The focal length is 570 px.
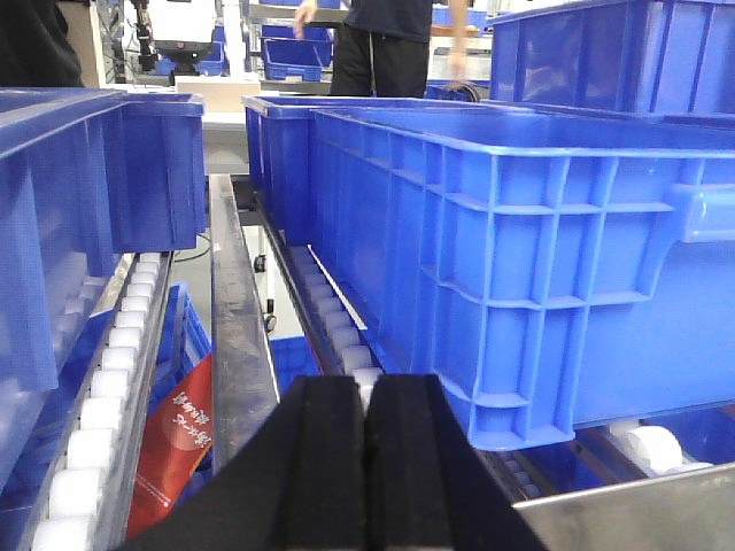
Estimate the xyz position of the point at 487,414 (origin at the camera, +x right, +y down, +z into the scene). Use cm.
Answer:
(7.1, 8.8, 30.5)

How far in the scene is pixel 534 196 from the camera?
0.271 m

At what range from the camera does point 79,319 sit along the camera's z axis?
444 mm

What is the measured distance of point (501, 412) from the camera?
0.306 m

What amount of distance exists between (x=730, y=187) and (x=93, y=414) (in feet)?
1.207

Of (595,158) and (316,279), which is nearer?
(595,158)

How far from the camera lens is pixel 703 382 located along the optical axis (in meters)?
0.345

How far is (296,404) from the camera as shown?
0.099 m

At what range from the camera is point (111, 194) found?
0.588 m

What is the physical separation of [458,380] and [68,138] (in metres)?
0.328

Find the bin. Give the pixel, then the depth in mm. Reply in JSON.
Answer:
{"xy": [539, 253], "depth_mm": 279}

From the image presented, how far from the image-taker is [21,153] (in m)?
0.295

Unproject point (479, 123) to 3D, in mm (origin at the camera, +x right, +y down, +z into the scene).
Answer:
(167, -170, 759)

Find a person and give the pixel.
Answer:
[379,47]

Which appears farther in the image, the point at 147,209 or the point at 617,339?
the point at 147,209

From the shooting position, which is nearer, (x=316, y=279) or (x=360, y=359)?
(x=360, y=359)

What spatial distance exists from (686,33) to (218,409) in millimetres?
793

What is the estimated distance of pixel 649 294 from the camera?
0.302 metres

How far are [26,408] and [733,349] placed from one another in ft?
1.362
